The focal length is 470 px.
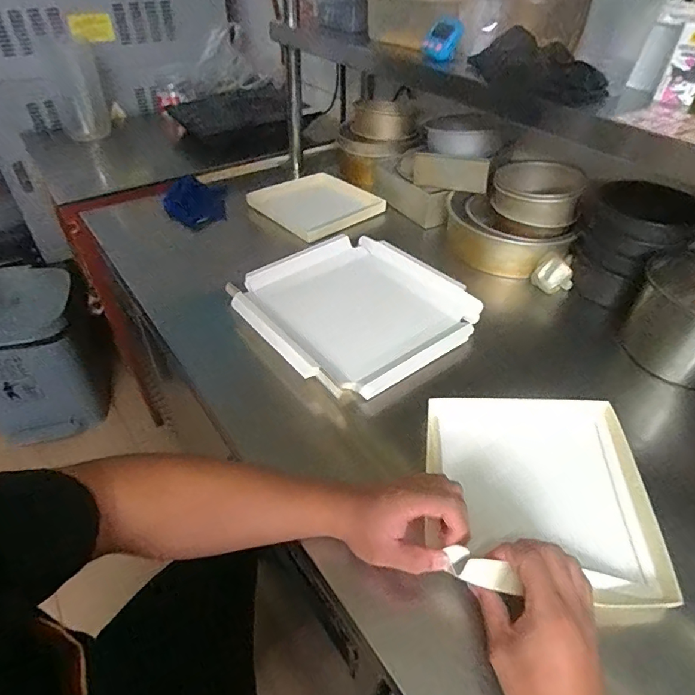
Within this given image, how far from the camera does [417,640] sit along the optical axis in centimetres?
44.4

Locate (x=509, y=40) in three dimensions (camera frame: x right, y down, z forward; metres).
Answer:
(0.248, -0.471, 0.716)

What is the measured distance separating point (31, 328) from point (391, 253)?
3.285 ft

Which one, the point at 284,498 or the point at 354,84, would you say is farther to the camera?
the point at 354,84

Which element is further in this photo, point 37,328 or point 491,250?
point 37,328

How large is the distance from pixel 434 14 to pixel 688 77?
1.366 ft

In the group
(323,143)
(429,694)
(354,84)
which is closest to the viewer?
(429,694)

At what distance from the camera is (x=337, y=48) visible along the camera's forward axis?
1027mm

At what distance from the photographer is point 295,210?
1090 mm

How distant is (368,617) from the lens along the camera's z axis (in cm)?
46.7

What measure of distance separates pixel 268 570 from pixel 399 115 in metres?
1.196

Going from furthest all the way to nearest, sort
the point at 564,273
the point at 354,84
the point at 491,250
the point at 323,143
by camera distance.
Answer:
the point at 323,143, the point at 354,84, the point at 491,250, the point at 564,273

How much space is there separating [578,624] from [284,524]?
0.264 m

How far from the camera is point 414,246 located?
101.4 cm

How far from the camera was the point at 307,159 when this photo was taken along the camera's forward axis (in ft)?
4.221

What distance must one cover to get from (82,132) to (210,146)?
410 millimetres

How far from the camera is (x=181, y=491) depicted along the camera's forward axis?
0.444 metres

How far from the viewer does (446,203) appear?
957 mm

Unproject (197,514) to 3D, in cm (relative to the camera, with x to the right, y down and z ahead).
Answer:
(-14.3, 15.9, 44.4)

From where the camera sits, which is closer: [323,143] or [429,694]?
[429,694]

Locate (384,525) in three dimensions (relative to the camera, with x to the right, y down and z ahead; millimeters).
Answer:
(34, 166, 436)

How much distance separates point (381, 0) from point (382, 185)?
334 mm

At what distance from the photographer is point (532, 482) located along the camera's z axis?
0.531m
